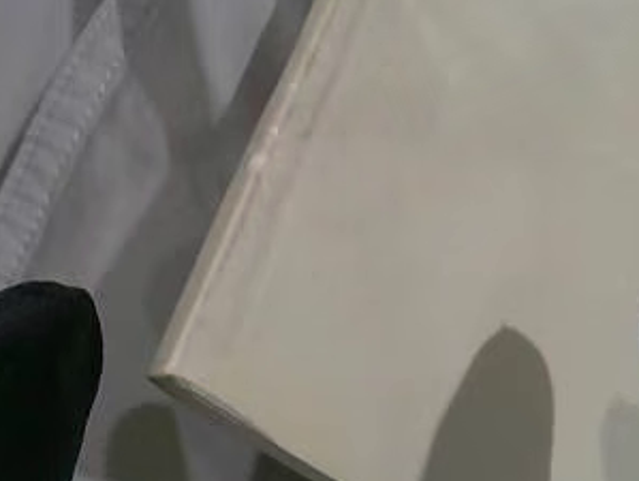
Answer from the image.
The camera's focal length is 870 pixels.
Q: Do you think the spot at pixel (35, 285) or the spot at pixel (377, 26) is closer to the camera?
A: the spot at pixel (35, 285)
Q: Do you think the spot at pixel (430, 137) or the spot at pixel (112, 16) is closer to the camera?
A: the spot at pixel (430, 137)
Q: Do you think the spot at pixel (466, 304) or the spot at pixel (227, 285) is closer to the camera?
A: the spot at pixel (227, 285)
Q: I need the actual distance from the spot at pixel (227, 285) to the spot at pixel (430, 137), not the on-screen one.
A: approx. 0.041 m
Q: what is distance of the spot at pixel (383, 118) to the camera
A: approx. 0.120 m
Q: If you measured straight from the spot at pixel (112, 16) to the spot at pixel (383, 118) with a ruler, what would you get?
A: approx. 0.069 m
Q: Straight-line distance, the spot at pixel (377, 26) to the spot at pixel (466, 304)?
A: approx. 0.041 m
